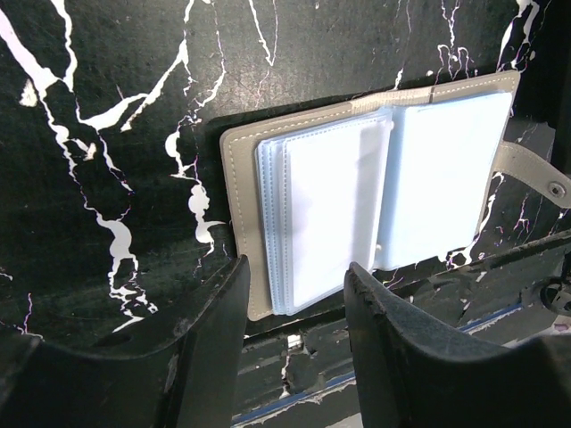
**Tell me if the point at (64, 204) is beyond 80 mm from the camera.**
Yes.

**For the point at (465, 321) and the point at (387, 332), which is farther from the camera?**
The point at (465, 321).

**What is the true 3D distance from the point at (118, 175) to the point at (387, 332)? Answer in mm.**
Around 110 mm.

